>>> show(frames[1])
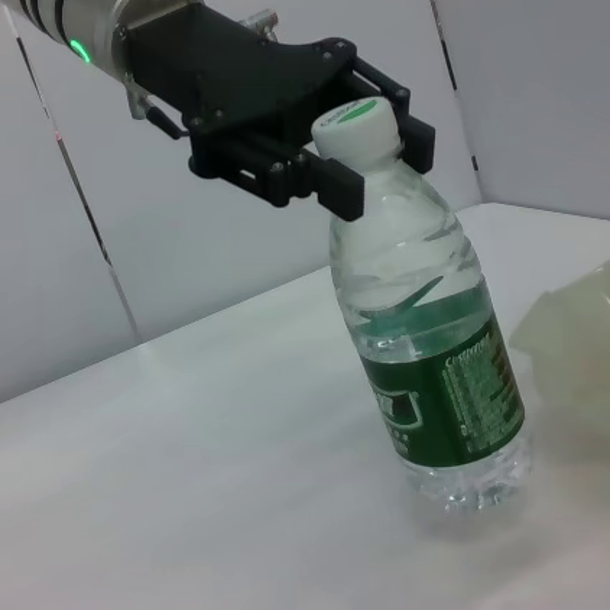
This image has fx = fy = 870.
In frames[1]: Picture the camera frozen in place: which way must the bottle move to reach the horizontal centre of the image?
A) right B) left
B
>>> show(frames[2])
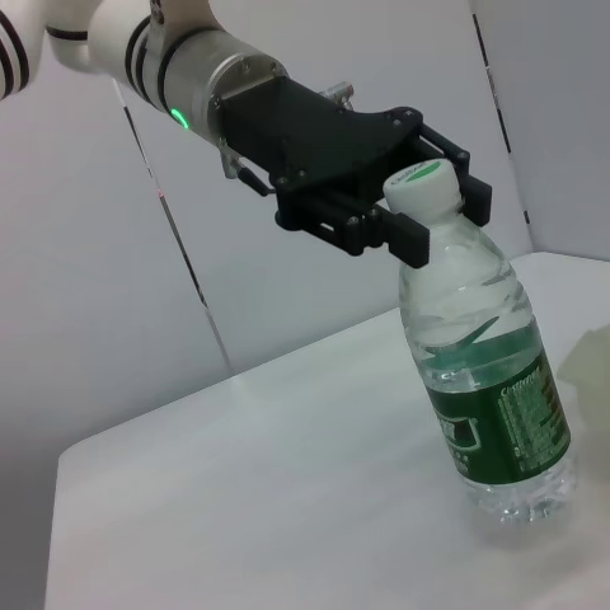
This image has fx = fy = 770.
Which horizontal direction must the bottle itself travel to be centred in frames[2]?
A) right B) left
B
